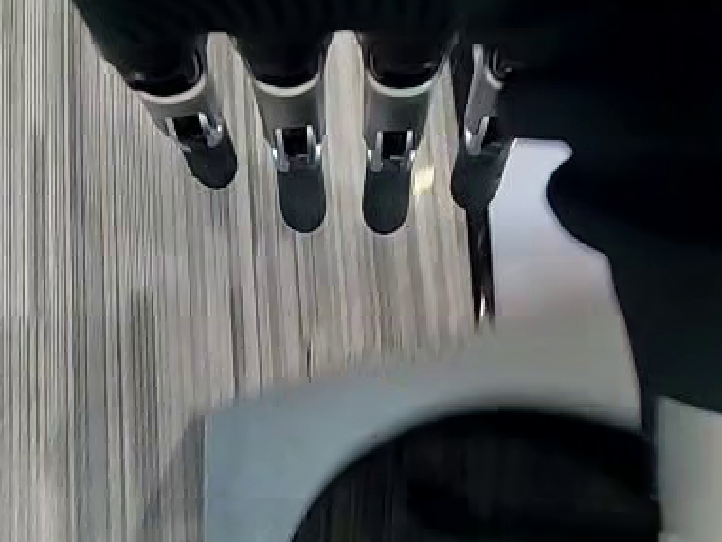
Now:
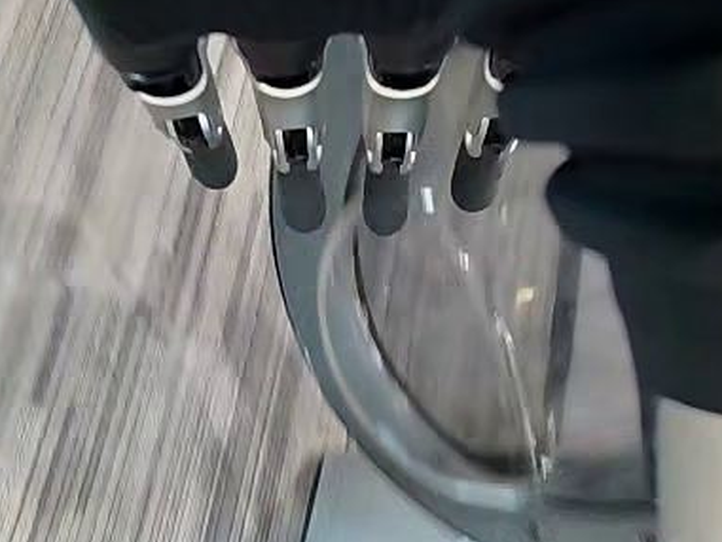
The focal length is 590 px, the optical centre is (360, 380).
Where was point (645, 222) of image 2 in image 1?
on the gripper
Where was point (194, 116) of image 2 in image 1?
on the gripper
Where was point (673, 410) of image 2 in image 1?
on the gripper
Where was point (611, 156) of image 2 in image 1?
on the gripper
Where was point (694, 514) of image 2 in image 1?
on the gripper
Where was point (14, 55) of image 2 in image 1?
out of view
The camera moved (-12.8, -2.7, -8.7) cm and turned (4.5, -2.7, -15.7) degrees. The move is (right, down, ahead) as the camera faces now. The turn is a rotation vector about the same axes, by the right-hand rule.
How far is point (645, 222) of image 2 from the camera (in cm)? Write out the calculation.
Same point in image 1: it moves with the camera, so can't triangulate
Depth ≈ 6.0 cm
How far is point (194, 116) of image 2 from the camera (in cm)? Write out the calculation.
Same point in image 1: it moves with the camera, so can't triangulate
Depth ≈ 13.1 cm
